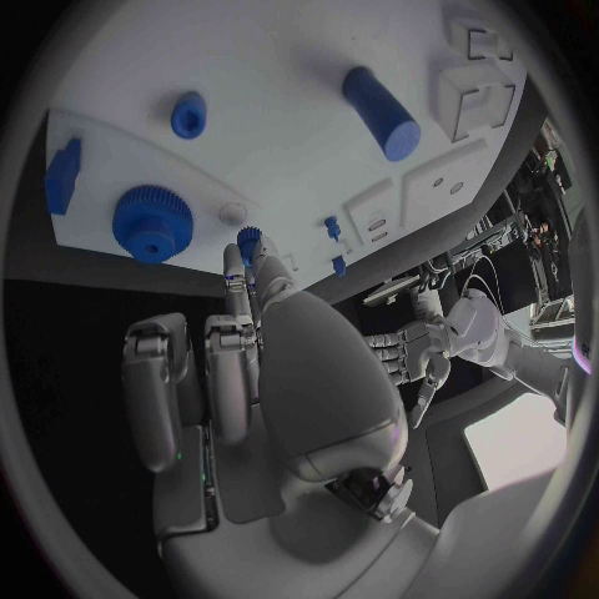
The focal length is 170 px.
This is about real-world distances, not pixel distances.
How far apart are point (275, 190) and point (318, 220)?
0.060 metres

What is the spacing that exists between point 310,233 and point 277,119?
112 millimetres

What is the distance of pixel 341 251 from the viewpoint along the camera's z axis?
9.23 inches

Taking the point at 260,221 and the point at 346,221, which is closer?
the point at 260,221

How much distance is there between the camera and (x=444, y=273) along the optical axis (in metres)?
0.825

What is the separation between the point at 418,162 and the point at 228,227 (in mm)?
163

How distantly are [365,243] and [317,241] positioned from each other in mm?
85

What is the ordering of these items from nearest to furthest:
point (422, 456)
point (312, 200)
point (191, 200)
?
point (191, 200) → point (312, 200) → point (422, 456)

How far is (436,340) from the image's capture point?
22.9cm

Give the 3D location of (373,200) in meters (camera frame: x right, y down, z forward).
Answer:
(0.075, -0.074, 0.138)

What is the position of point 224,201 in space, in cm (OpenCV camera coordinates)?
(-4.6, -5.1, 9.7)

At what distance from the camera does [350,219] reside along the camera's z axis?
163 mm

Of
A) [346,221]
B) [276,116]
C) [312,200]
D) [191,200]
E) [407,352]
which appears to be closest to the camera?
[276,116]

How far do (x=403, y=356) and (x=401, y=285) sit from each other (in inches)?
56.20

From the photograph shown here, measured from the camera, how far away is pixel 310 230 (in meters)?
0.163

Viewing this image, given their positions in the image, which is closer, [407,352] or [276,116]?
[276,116]

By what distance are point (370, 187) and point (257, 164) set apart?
0.096 m

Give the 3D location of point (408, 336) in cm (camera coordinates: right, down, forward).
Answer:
(20.0, 5.2, 25.2)

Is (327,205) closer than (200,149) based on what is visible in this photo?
No

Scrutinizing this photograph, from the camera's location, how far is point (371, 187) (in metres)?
0.123

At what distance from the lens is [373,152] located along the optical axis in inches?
3.51

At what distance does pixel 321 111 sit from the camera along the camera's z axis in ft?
0.199

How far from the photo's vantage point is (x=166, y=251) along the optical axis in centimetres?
10.2
